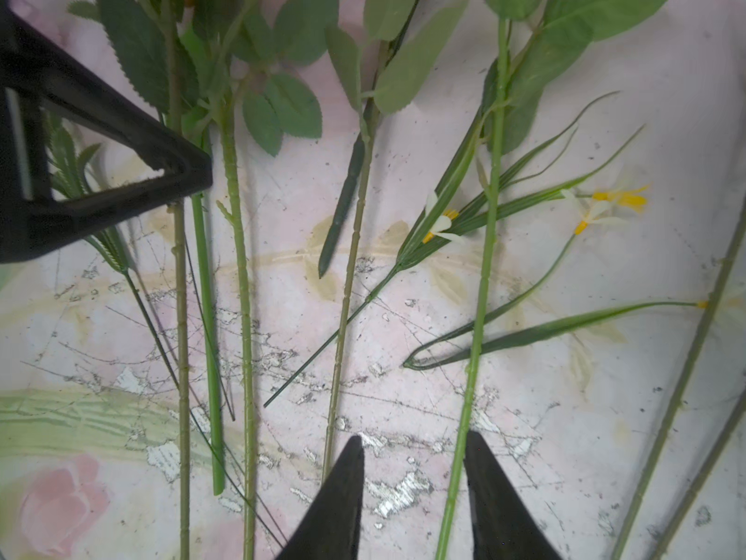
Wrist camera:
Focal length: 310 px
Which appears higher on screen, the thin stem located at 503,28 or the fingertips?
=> The thin stem located at 503,28
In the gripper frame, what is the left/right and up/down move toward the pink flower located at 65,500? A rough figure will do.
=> Left 22 centimetres, down 12 centimetres
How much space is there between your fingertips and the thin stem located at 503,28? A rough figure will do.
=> 19 centimetres
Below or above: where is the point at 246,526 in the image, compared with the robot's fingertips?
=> Below
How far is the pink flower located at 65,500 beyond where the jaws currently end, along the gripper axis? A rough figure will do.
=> 6 centimetres
